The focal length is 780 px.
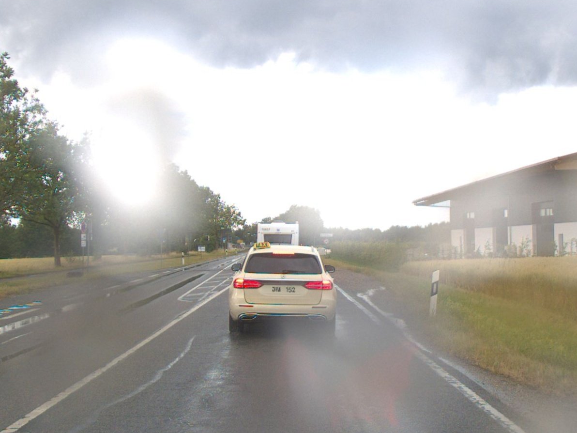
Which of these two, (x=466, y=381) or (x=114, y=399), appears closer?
(x=114, y=399)

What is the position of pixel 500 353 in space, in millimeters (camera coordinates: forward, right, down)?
(9964, 2724, 1675)

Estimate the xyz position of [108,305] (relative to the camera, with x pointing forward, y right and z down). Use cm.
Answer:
(2039, -470, 222)

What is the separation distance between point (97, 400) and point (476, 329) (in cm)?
671

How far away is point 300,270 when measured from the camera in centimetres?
1254

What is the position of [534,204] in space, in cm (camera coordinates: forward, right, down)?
(7448, 2347, -108)

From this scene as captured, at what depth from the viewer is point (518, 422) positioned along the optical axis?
663cm

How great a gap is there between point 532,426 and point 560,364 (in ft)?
9.41

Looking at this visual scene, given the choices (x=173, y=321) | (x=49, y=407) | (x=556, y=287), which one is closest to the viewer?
(x=49, y=407)

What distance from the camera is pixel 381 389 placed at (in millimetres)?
8105

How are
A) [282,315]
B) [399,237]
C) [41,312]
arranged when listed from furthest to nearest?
[399,237] > [41,312] > [282,315]

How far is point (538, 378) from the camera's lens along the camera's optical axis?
844 centimetres

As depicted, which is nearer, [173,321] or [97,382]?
[97,382]

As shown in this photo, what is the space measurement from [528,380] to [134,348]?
562 centimetres

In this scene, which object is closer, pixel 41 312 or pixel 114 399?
pixel 114 399

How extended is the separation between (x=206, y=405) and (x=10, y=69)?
32.5 meters

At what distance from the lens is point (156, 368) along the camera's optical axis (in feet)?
30.7

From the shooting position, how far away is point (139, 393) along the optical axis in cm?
785

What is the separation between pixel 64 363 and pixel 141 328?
4.16 m

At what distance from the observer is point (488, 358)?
9837mm

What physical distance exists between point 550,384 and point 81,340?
302 inches

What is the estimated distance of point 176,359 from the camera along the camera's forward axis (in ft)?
34.0

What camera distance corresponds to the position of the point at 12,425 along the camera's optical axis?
21.7ft
